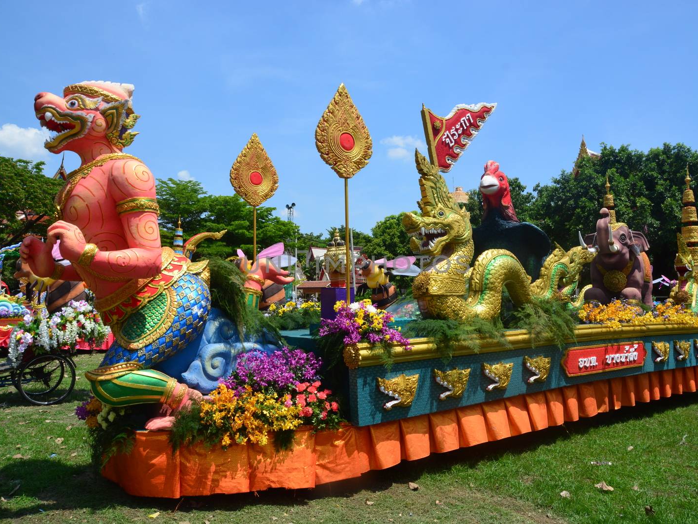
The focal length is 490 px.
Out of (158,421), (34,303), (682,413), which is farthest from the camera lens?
(34,303)

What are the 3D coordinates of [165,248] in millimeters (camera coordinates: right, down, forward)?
(-1553, -112, 4180)

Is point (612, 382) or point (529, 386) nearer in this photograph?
point (529, 386)

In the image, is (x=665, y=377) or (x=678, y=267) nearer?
(x=665, y=377)

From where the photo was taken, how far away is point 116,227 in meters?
3.71

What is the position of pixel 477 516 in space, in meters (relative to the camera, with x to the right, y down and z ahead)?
(0.97, 1.92, 3.71)

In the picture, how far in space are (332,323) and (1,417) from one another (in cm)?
524

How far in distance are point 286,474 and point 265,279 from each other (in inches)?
82.0

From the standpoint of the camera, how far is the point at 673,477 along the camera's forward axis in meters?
4.57

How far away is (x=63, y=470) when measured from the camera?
4.45 meters

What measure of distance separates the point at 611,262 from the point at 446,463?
16.2 feet

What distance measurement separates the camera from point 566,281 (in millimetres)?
6542

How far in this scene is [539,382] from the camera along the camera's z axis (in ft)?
17.4

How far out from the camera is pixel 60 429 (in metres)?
5.91

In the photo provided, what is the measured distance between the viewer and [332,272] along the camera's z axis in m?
7.92

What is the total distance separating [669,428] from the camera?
20.1 feet

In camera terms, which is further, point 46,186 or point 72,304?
point 46,186

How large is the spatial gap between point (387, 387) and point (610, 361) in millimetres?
3600

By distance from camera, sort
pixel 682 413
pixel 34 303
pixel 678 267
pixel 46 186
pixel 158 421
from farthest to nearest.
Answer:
pixel 46 186 → pixel 34 303 → pixel 678 267 → pixel 682 413 → pixel 158 421

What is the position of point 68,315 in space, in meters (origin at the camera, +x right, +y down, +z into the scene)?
(-4.11, 0.78, 7.27)

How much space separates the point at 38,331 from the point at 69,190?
4373 mm

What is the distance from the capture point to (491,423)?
484 centimetres

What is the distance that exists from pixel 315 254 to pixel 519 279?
61.5 feet
